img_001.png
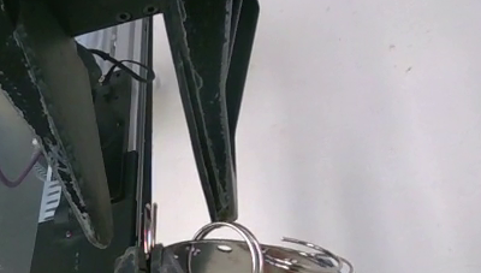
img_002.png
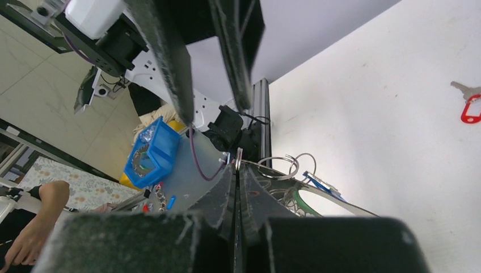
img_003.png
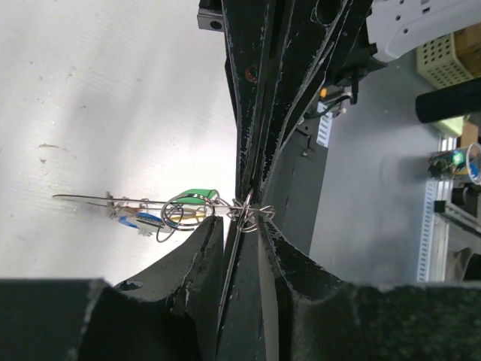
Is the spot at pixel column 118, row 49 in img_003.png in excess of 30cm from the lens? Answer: Yes.
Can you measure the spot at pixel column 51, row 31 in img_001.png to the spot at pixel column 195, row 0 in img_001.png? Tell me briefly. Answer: 5.4cm or so.
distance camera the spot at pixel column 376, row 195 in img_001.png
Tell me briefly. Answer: That's 46.4cm.
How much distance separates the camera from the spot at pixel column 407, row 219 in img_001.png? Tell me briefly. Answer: It's roughly 44.4cm from the lens.
